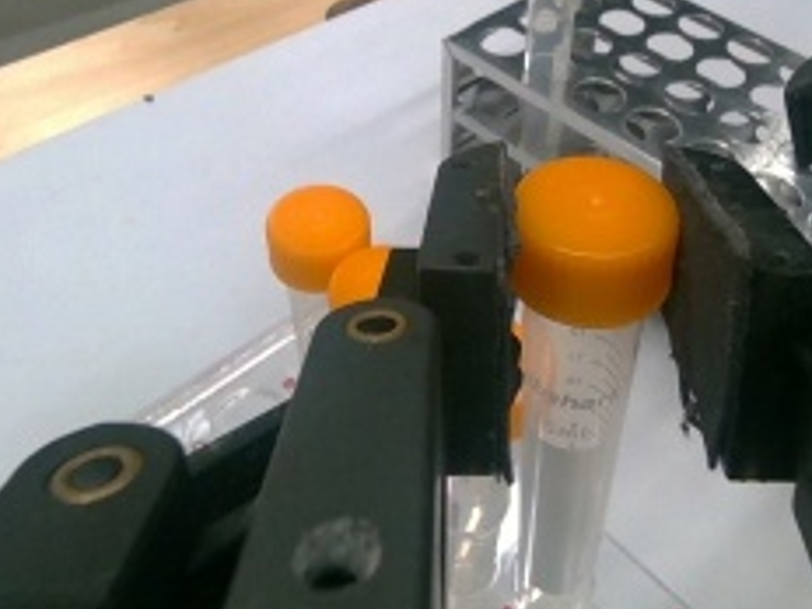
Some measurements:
**Say which is more distant from the camera: the orange-capped tube at pixel [596, 211] or the orange cap at pixel [320, 215].**
the orange cap

**would the orange cap at pixel [320, 215] be more than 50 millimetres across
Yes or no?**
no

